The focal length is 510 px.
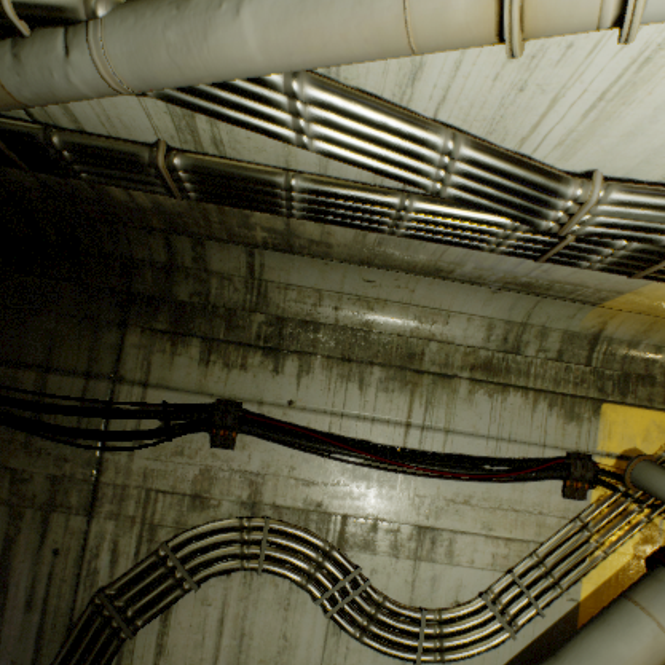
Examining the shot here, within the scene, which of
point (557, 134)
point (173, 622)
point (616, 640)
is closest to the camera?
point (557, 134)

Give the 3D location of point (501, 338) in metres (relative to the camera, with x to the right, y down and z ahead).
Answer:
(1.46, 0.08, 4.43)

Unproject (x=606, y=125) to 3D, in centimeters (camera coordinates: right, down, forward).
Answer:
(106, -78, 209)

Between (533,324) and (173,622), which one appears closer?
(173,622)

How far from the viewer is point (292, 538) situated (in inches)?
158

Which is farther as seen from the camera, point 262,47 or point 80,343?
point 80,343

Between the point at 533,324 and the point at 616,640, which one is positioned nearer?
the point at 616,640

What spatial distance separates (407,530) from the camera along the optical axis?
4.08 m

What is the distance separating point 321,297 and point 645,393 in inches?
117

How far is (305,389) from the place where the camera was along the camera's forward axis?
168 inches

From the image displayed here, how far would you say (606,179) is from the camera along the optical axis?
2434 millimetres

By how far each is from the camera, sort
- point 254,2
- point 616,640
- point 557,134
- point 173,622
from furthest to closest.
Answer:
point 173,622, point 616,640, point 557,134, point 254,2

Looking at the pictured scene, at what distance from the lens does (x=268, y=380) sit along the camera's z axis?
4257 mm

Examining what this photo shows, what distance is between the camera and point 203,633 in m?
3.82

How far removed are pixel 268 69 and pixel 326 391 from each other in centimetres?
291

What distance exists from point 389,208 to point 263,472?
2.40 metres

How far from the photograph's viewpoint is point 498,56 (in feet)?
6.07

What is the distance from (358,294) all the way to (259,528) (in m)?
2.09

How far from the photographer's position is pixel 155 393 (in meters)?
4.18

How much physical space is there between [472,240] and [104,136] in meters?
2.04

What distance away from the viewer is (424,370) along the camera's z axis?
4.36 m

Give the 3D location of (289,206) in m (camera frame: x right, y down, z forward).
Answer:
(-0.24, -0.68, 2.97)

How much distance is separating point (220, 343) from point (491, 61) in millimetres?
3014
